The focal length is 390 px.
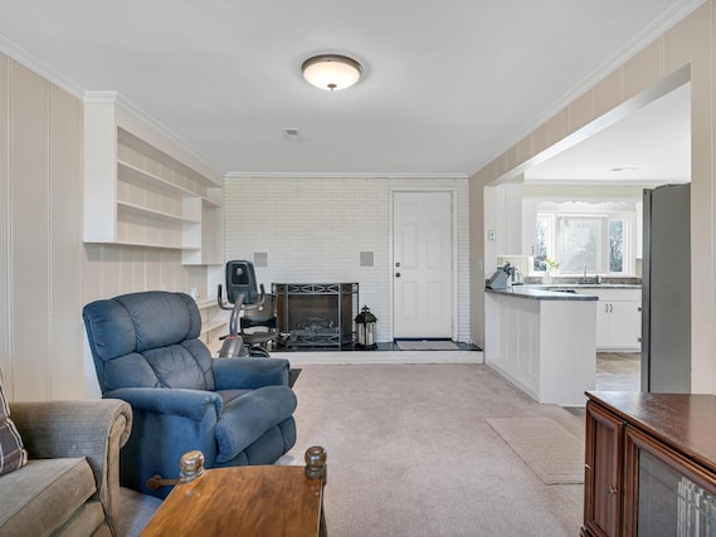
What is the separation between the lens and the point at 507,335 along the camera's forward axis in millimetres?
4211

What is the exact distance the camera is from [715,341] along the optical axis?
1620mm

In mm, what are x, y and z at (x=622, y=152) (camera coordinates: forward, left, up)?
(4180, -2870, 1257)

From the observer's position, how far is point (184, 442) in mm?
1879

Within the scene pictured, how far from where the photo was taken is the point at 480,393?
3.65 m

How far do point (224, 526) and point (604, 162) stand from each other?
520 cm

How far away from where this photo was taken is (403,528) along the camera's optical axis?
1781 millimetres

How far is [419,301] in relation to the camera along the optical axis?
537cm

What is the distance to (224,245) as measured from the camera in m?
5.26

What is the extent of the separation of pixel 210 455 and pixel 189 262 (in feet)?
10.1

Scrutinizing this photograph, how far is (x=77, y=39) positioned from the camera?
2.10m

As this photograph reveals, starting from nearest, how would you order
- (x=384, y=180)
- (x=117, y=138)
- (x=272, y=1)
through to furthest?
(x=272, y=1), (x=117, y=138), (x=384, y=180)

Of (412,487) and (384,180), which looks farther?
(384,180)

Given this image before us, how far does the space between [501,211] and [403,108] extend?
2283mm

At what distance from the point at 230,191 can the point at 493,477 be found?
4527 millimetres

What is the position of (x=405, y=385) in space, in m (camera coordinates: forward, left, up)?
(3.88, -0.48, -1.17)

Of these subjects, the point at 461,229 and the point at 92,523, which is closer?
the point at 92,523

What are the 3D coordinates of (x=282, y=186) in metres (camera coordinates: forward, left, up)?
(5.27, 1.02, 1.11)

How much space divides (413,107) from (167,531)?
2.87 meters

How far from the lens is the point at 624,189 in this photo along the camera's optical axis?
5776 mm

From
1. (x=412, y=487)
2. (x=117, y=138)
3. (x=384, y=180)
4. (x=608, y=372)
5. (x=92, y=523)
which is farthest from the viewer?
(x=384, y=180)

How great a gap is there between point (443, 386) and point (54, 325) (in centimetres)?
319
